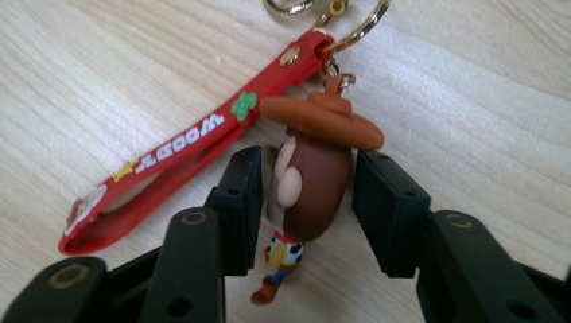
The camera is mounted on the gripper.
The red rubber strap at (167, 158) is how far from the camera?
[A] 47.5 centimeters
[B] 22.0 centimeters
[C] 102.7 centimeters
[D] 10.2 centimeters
D
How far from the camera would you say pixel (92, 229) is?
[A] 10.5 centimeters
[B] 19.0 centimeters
A
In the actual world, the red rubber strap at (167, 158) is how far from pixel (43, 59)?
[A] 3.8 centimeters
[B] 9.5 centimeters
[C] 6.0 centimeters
C
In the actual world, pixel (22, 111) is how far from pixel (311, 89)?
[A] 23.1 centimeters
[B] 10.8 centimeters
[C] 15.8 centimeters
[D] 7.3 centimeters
B
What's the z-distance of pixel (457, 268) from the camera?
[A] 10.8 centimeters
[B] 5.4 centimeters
B
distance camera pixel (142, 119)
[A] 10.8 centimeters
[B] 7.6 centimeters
A
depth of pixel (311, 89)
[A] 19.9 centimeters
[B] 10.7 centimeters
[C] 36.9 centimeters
B
